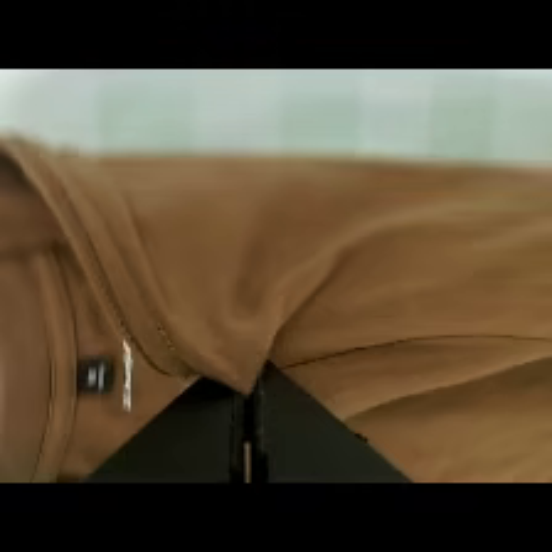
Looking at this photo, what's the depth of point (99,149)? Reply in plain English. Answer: Looks like 0.232 m.
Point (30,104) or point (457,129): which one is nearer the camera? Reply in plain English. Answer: Point (30,104) is closer.
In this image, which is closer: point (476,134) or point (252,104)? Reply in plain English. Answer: Point (252,104) is nearer the lens.
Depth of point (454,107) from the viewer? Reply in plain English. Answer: Around 0.286 m.
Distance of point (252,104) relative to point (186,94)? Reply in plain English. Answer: Roughly 0.029 m in a straight line.
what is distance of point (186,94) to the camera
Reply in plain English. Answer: The camera is 0.241 m from point (186,94).
